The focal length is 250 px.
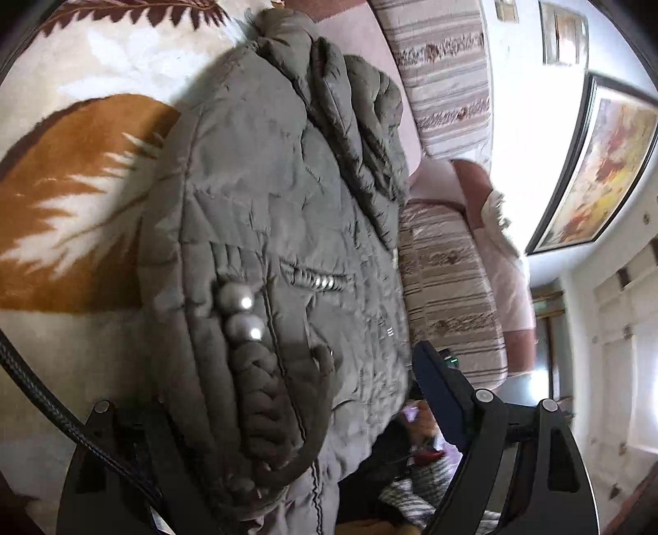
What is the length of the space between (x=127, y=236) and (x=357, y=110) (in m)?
0.288

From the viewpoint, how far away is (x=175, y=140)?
86 millimetres

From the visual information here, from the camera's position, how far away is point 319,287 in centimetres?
18.2

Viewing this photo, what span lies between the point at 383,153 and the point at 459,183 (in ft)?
2.929

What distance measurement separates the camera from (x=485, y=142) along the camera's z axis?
0.748m

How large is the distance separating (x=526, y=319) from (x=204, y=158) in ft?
3.274

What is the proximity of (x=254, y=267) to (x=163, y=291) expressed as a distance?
1.84 inches

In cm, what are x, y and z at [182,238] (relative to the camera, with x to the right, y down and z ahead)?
(-5.2, -1.3, 8.0)

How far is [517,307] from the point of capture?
28.09 inches

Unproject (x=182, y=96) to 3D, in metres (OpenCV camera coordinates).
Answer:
(-0.092, -0.114, 0.111)

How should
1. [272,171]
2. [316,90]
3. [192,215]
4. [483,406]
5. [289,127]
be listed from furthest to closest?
1. [316,90]
2. [289,127]
3. [272,171]
4. [192,215]
5. [483,406]

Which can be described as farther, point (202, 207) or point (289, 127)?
point (289, 127)

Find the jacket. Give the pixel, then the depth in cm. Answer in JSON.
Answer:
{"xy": [288, 231], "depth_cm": 15.2}

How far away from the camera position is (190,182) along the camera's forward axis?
3.40 inches

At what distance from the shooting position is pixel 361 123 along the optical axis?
0.271m

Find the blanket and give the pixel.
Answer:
(74, 198)

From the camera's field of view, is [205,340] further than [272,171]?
No

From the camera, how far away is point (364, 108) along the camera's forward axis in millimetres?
262

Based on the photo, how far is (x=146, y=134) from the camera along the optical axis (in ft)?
0.285
